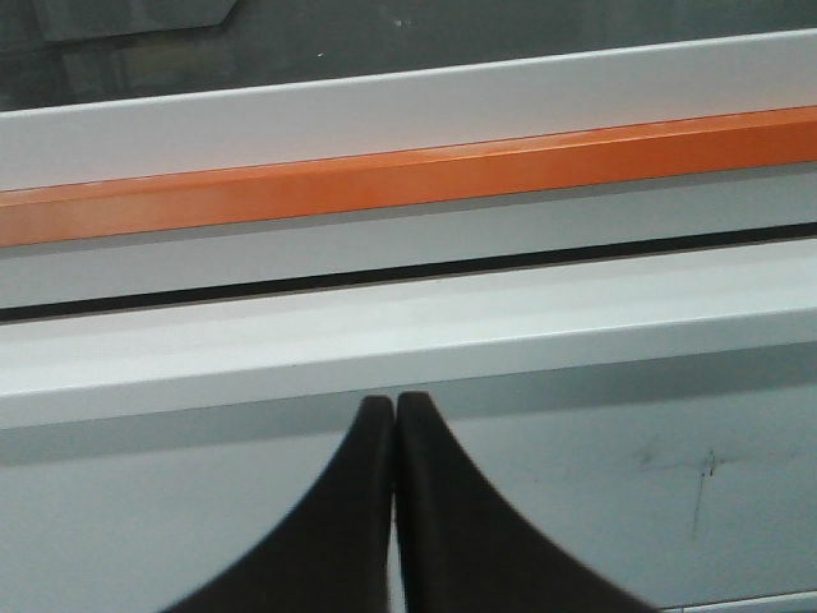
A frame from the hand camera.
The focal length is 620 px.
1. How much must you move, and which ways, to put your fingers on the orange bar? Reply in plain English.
10 millimetres right, 7 millimetres up and 189 millimetres forward to reach the orange bar.
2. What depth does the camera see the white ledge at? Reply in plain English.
The white ledge sits about 290 millimetres away.
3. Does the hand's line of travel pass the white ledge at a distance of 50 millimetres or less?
no
